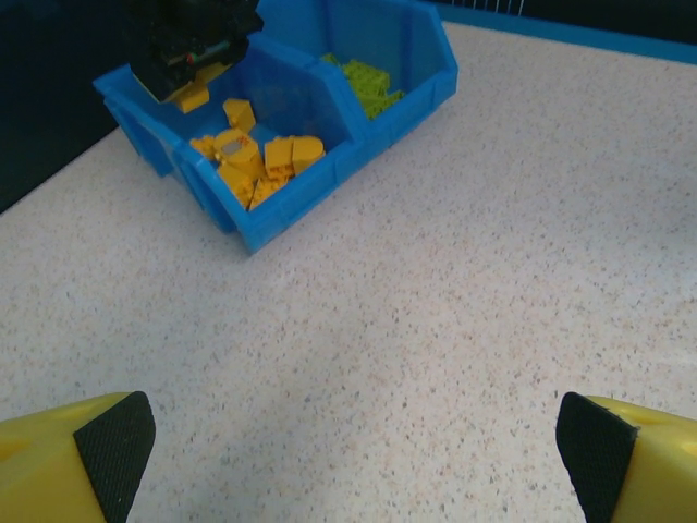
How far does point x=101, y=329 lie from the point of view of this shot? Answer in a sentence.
It's about 386 mm away.
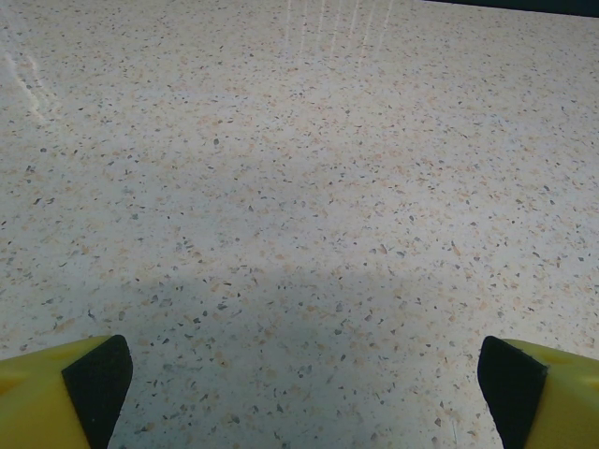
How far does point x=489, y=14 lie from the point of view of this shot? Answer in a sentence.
It's about 383 mm away.
